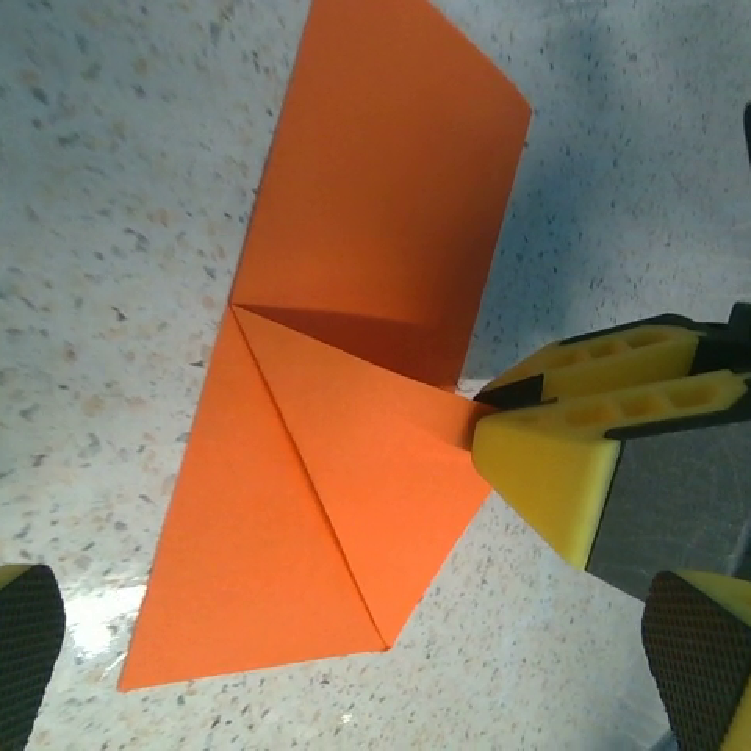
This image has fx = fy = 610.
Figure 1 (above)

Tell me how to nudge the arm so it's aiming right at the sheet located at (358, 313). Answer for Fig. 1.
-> 0.2 cm right; 1.0 cm up
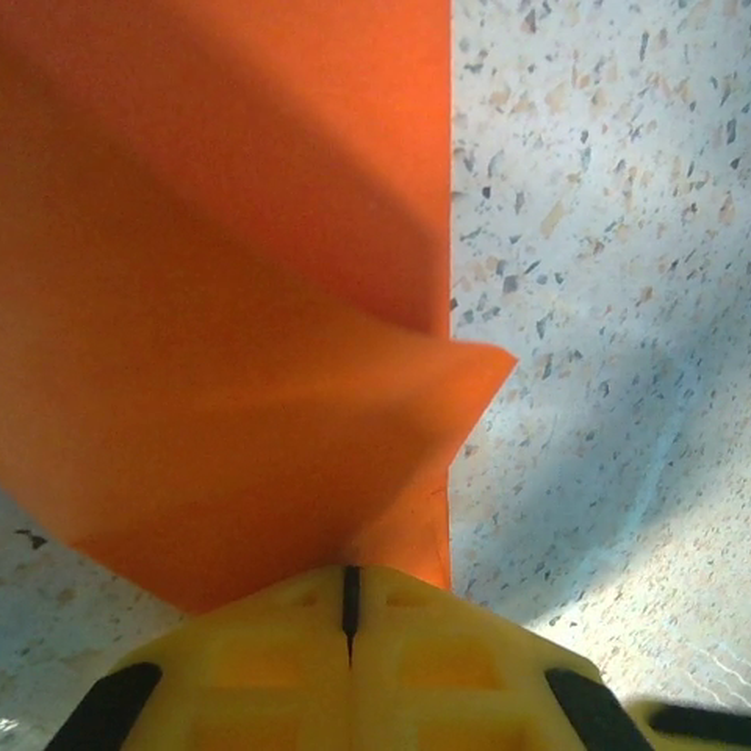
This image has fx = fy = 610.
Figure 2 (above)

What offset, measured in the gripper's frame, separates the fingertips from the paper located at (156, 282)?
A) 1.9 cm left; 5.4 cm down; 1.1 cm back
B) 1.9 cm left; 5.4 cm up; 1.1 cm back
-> B
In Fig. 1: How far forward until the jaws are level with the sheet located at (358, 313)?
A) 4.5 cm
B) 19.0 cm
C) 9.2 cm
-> C
